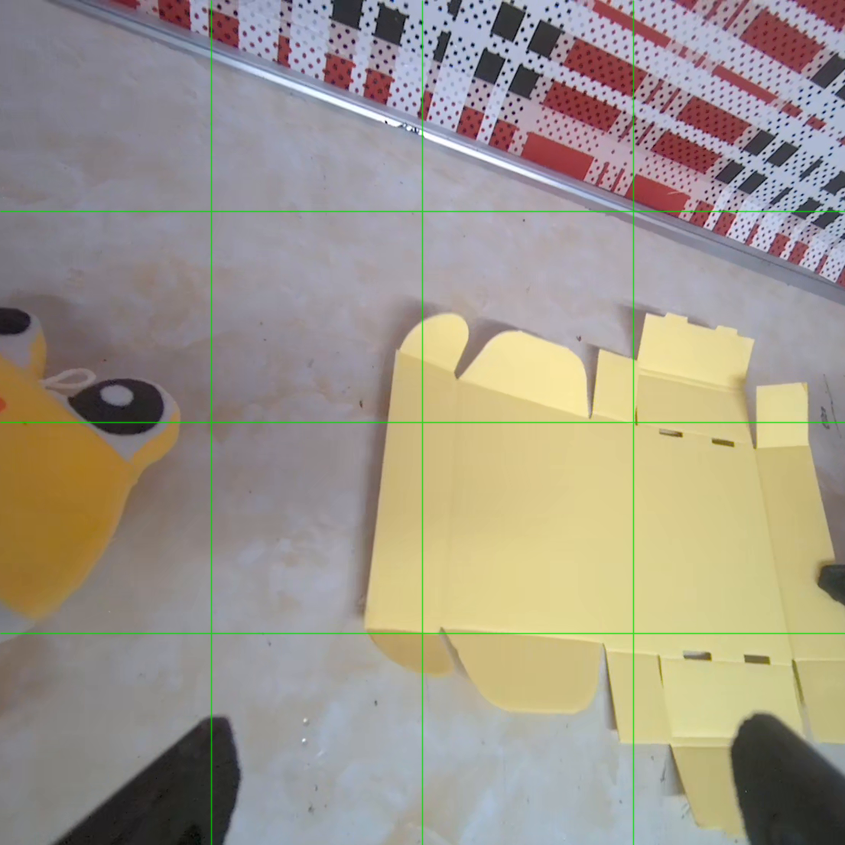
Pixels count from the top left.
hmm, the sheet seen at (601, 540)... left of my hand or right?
right
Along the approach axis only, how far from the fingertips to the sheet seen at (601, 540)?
approximately 20.9 cm
